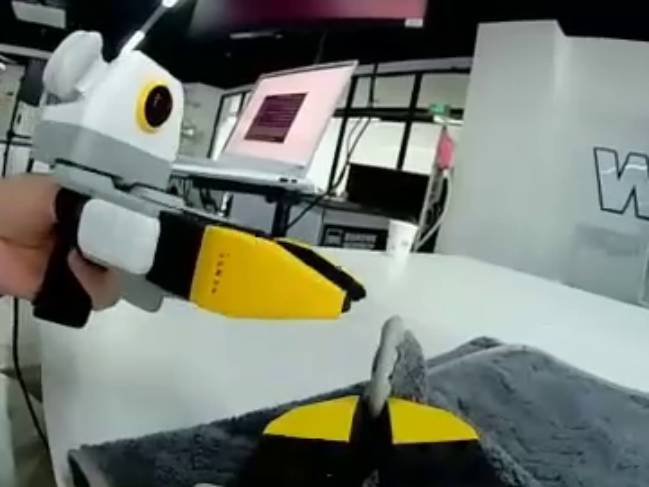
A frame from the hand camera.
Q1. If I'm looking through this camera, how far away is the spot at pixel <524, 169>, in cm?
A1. It's 243.9 centimetres away.

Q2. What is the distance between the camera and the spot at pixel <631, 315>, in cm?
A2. Close to 65.1 centimetres.

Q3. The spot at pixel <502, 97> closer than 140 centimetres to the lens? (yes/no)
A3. No.

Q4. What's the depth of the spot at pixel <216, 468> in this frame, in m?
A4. The spot at pixel <216, 468> sits about 0.132 metres away.

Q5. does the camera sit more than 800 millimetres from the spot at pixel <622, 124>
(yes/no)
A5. Yes.

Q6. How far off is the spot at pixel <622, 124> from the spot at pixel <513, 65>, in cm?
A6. About 98.0 centimetres.

